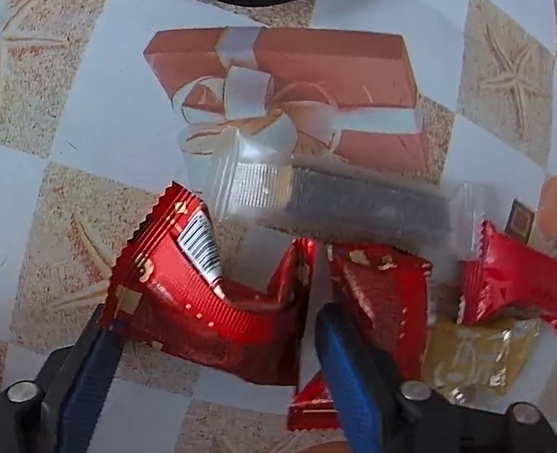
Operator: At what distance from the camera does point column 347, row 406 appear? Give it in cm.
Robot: 8.9 centimeters
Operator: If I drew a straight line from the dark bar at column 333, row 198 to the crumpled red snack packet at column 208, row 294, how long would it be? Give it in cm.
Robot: 4.7 centimeters
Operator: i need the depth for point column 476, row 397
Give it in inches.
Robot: 6.4 inches
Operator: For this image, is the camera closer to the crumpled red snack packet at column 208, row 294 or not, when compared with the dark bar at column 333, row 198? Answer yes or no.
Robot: Yes
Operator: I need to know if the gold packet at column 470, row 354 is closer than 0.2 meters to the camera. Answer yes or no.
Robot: Yes
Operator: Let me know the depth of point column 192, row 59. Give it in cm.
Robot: 11.5 centimeters
